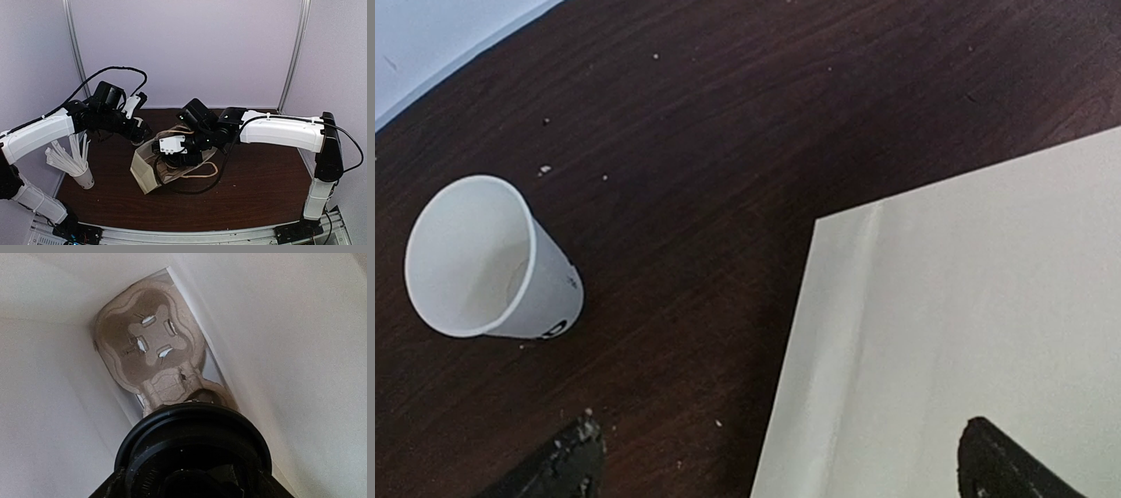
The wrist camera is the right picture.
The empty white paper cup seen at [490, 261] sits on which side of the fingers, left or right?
left
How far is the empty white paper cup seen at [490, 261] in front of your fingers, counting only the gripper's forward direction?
approx. 16.9 cm
